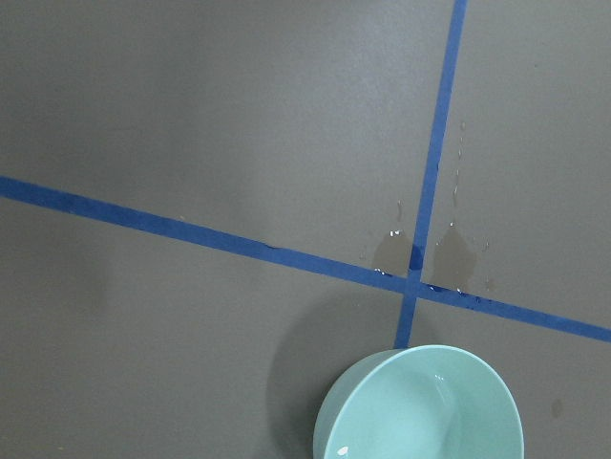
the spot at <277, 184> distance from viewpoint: 26.0cm
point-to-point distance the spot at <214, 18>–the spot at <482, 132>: 19.3cm
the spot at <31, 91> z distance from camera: 22.3cm
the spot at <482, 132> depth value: 31.0cm
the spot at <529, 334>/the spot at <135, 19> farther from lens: The spot at <529, 334>
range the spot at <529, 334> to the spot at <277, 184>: 20.7cm
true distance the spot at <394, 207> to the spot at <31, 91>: 21.2cm
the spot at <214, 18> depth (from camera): 25.6cm
